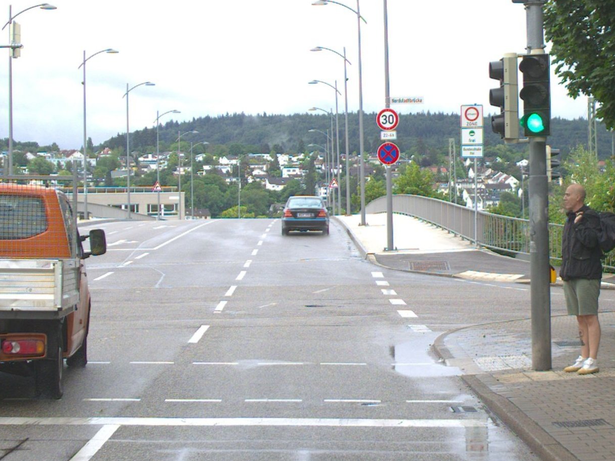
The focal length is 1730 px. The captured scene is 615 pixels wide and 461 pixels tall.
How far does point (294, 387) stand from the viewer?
54.0 feet

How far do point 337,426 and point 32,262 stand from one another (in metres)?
4.04

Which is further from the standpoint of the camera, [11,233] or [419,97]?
[419,97]

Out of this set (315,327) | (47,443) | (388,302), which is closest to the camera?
(47,443)

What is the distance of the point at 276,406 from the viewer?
1493 centimetres

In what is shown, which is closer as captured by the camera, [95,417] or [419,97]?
[95,417]

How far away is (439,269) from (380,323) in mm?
15192

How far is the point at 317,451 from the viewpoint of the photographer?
1194 centimetres

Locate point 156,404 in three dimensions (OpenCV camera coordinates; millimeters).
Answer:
(-1308, 1497, 15033)

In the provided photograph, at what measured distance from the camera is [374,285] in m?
35.7

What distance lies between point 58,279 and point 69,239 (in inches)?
89.0

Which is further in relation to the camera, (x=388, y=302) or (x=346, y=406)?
(x=388, y=302)

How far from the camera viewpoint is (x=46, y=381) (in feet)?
47.1

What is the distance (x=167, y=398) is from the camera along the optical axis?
50.8 feet

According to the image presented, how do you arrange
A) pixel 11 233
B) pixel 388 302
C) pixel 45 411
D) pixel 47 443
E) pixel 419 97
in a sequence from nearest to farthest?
pixel 47 443, pixel 45 411, pixel 11 233, pixel 388 302, pixel 419 97

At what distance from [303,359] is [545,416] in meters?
6.87

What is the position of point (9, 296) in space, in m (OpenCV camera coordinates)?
(-2.38, 0.53, 13.90)

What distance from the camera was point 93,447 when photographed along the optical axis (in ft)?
39.6

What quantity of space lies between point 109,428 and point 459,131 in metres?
33.4

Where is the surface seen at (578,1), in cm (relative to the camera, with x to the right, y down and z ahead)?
(353, -296, 2256)

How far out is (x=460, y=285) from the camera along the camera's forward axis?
1469 inches

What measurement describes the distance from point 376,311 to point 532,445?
1663 cm

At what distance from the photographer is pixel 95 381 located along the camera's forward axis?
17.1 meters
